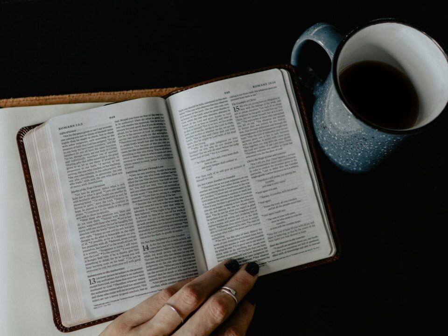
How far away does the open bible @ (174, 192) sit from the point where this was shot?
Approx. 42.0 centimeters.
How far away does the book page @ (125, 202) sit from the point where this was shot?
Approx. 41.7 centimeters.
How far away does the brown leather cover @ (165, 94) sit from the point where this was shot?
Approx. 43.9 centimeters.
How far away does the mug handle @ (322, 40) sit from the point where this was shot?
Approx. 36.7 centimeters.
